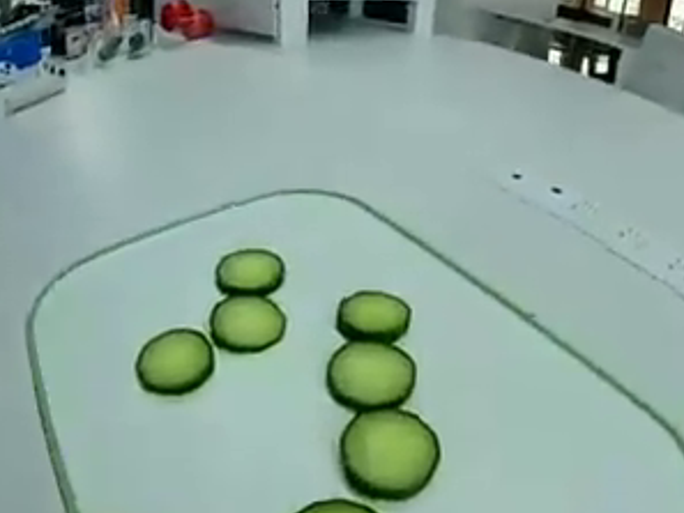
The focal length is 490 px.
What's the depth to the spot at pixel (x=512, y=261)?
~25.7cm
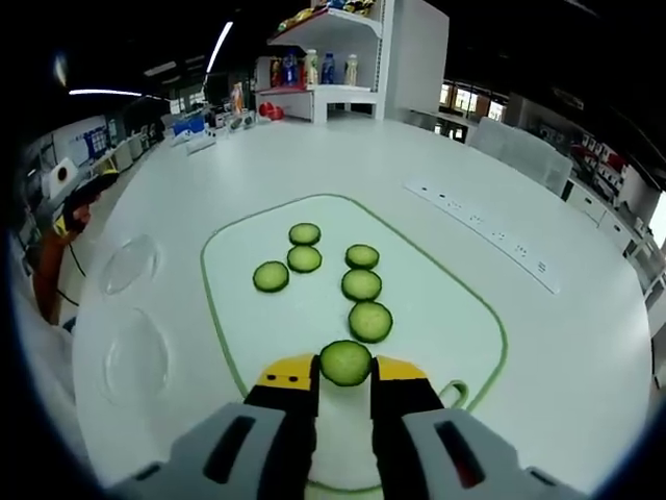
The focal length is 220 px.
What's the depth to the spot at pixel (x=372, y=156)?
~45.2cm
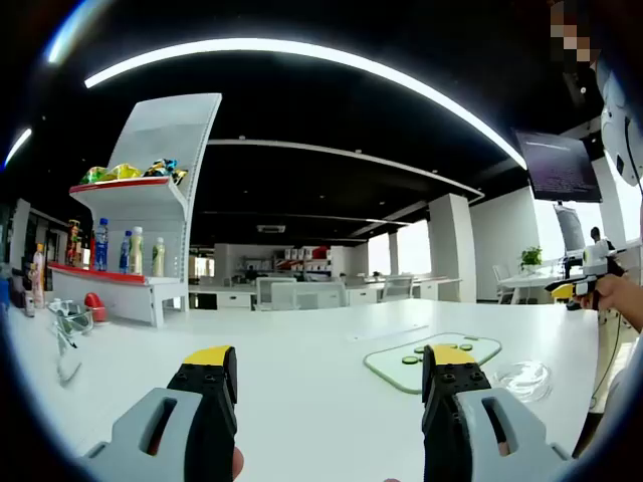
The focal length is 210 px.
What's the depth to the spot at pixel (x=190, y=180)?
~88.5cm
